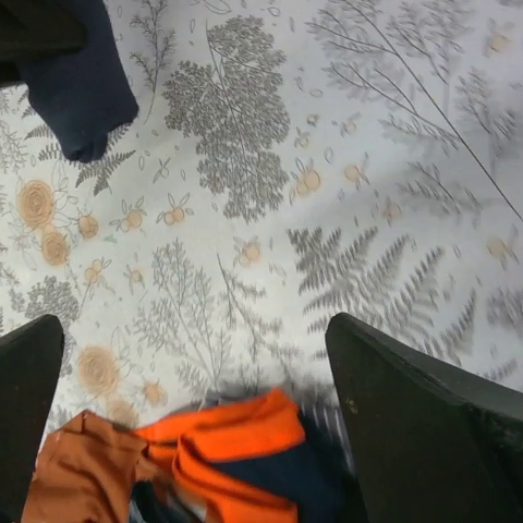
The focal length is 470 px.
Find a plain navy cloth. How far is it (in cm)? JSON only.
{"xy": [82, 98], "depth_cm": 25.8}
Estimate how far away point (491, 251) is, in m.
0.255
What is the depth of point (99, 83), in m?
0.260
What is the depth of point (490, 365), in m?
0.260
